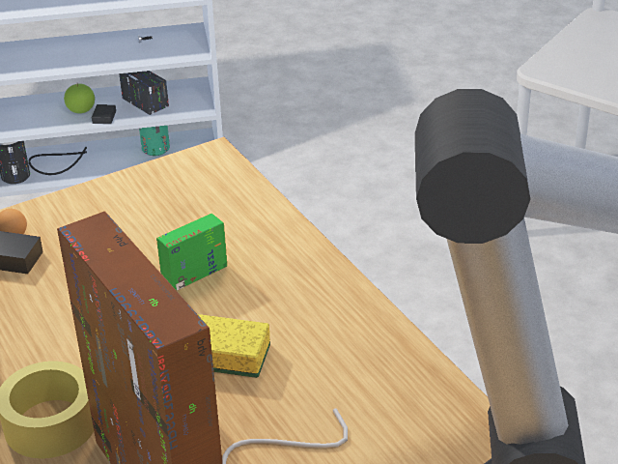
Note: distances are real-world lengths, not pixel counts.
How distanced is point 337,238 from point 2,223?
1.510 meters

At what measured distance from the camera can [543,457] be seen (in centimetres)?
113.6

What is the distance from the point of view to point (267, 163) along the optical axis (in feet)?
10.937

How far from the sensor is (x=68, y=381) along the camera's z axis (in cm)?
137.8

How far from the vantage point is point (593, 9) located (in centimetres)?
301.3

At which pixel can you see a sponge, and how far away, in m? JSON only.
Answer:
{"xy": [238, 345], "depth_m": 1.420}

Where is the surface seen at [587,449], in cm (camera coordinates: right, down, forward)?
(56.3, 44.0, 246.7)

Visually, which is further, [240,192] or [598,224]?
[240,192]

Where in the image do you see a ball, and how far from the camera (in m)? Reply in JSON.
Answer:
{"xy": [13, 221], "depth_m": 1.625}

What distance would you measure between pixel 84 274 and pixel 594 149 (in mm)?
2437

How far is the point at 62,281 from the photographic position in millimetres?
1577

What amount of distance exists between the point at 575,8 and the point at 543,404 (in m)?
3.121

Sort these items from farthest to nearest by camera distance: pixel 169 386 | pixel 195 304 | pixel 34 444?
pixel 195 304
pixel 34 444
pixel 169 386

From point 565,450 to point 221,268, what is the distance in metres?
0.592

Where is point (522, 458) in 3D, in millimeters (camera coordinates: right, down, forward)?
(199, 211, 1138)

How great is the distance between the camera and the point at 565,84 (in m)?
2.728

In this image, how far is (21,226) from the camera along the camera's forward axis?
1633 millimetres

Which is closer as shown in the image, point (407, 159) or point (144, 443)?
point (144, 443)

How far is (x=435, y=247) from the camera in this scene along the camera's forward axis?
301.4 cm
